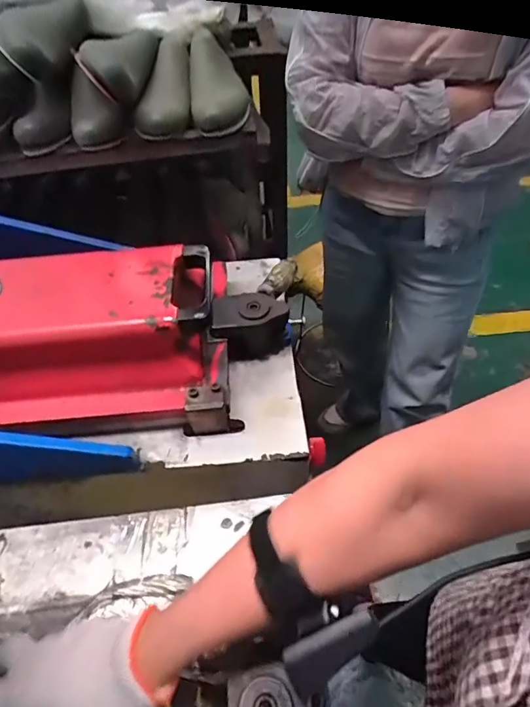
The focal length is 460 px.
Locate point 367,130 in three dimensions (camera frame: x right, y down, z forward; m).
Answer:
(0.179, -0.389, 0.799)

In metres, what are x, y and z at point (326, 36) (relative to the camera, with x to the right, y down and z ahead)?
(0.088, -0.451, 0.652)

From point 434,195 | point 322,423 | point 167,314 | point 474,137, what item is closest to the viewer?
point 167,314

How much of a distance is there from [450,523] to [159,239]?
2.706ft

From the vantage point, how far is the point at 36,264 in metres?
0.629

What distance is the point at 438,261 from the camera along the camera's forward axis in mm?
931

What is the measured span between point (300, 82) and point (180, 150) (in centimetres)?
22.8

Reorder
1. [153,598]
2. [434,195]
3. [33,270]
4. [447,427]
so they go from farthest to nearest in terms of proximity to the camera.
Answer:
[434,195] → [33,270] → [153,598] → [447,427]

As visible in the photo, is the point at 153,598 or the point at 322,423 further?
the point at 322,423

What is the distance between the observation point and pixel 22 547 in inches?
20.45

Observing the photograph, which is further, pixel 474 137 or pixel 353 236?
pixel 353 236

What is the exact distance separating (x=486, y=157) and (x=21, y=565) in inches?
33.79

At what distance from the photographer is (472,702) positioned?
377 millimetres

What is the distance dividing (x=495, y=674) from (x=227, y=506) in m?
0.295

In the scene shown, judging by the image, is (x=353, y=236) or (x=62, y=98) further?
(x=353, y=236)

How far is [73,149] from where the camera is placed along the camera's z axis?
0.690 metres

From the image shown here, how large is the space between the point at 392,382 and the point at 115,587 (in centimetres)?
80.4

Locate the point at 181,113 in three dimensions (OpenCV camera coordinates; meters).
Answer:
(-0.123, -0.354, 0.676)

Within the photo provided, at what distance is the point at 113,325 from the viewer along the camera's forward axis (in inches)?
21.83

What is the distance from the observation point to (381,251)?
0.946 meters

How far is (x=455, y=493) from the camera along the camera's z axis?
28.8cm

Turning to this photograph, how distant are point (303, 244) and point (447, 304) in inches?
16.22

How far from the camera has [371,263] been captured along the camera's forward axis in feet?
3.212
